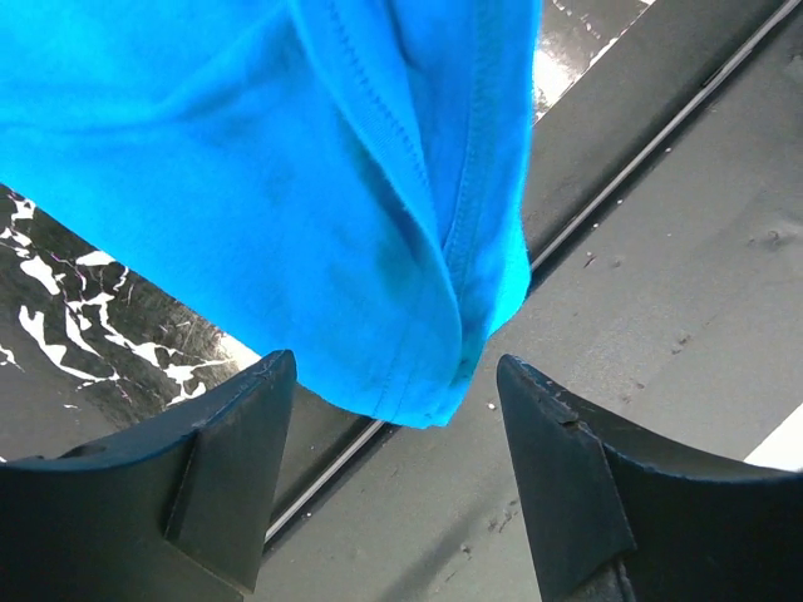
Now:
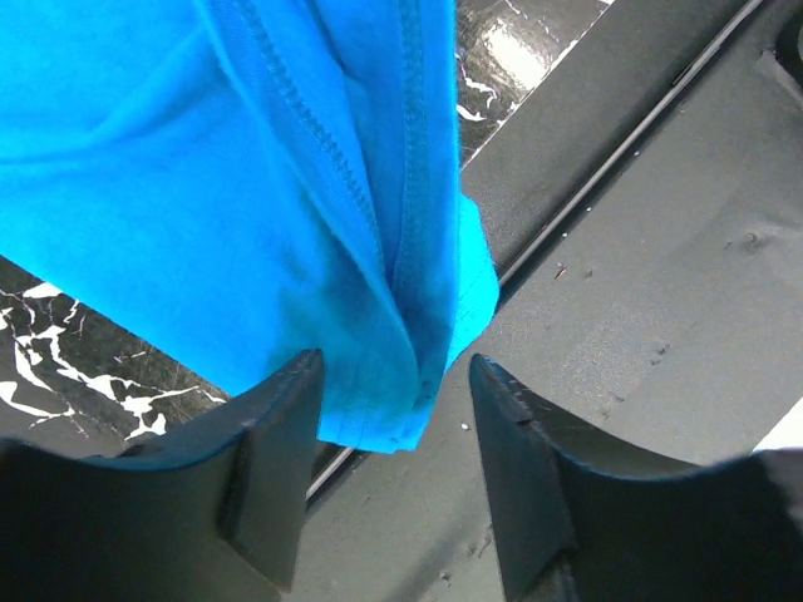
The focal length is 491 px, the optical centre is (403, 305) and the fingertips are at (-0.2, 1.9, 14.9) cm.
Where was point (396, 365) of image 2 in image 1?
[439, 342]
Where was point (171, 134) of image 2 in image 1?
[228, 111]
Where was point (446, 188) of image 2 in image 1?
[511, 172]
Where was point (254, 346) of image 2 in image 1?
[298, 321]
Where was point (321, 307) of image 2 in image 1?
[371, 284]
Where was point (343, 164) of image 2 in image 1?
[409, 147]
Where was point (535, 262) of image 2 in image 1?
[565, 251]
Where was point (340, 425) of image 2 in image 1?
[378, 400]
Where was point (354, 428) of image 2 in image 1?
[391, 403]
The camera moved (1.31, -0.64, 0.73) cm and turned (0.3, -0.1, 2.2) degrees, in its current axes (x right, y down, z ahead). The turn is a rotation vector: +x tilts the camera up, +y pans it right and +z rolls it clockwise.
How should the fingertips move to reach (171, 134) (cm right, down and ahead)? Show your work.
In image 1: (228, 111)
Lens distortion: small
With the camera's turn undone = (228, 111) rotated by (-0.3, 0.1, -2.2) degrees = (222, 121)
Disparity in x = 222 - 171 = 51 px
Pixels from centre = 222 - 403 = -181 px
Depth = (focal length × move right - pixels from centre × move ahead) / disparity = (491 × 1.31 - (-181) × 0.73) / 51 = (643.21 - (-132.13)) / 51 = 775.34 / 51 = 15.2 cm
Right of the camera ≈ -7.3 cm
Down from the camera ≈ -5.4 cm
Offset = (right, down, depth) - fingertips = (-7.3, -5.4, 15.2) - (-0.2, 1.9, 14.9) = (-7.1, -7.3, 0.3) cm
Would closing now pinch that exact spot? no
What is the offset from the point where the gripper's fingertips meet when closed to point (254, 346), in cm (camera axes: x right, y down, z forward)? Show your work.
In image 1: (298, 321)
Lens distortion: small
With the camera's turn undone = (298, 321) rotated by (-0.3, 0.1, -2.2) degrees = (300, 328)
Disparity in x = 300 - 254 = 46 px
Pixels from centre = 300 - 403 = -103 px
Depth = (focal length × move right - pixels from centre × move ahead) / disparity = (491 × 1.31 - (-103) × 0.73) / 46 = (643.21 - (-75.19)) / 46 = 718.4 / 46 = 15.6 cm
Right of the camera = (x - centre x) × depth / focal length = (254 - 403) × 15.6 / 491 = -4.7 cm
Down from the camera = (y - centre y) × depth / focal length = (346 - 305) × 15.6 / 491 = 1.3 cm
Offset = (right, down, depth) - fingertips = (-4.7, 1.3, 15.6) - (-0.2, 1.9, 14.9) = (-4.5, -0.6, 0.7) cm
Would closing now pinch that exact spot? maybe
